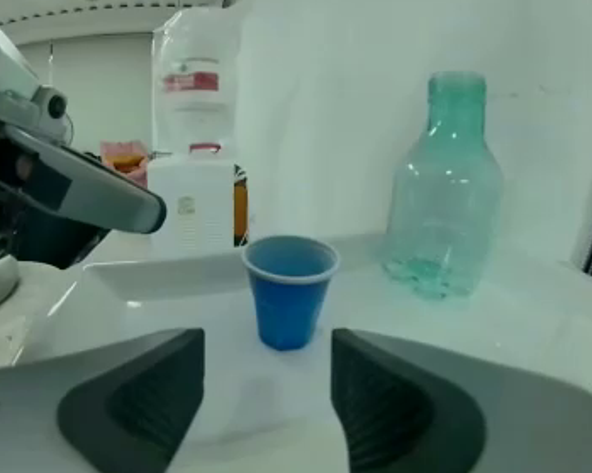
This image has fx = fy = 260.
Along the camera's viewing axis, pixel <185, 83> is 25.6 inches out.
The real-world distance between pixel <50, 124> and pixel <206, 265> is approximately 8.0 inches.
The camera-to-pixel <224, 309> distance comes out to 9.4 inches.
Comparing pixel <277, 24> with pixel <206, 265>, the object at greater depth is pixel <277, 24>.
